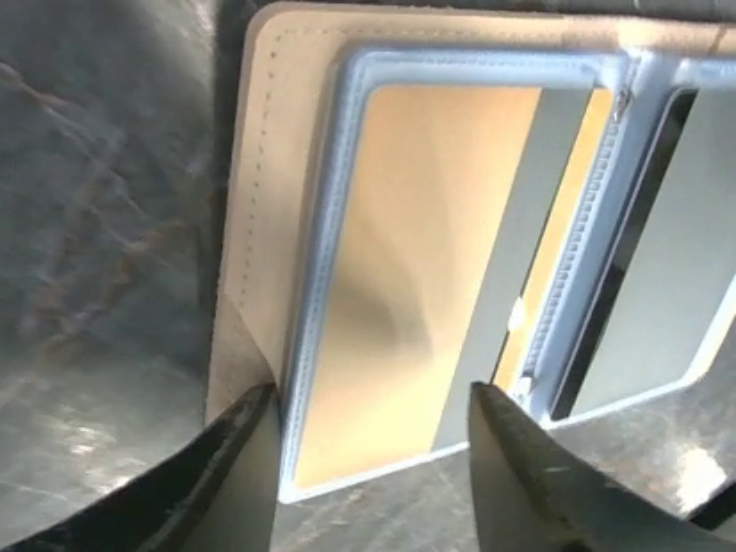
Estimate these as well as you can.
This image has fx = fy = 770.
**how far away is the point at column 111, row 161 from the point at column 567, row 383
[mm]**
125 mm

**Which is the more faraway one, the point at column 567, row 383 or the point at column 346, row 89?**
The point at column 567, row 383

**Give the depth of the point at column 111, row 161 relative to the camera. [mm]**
114 mm

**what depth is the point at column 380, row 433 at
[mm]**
165 mm

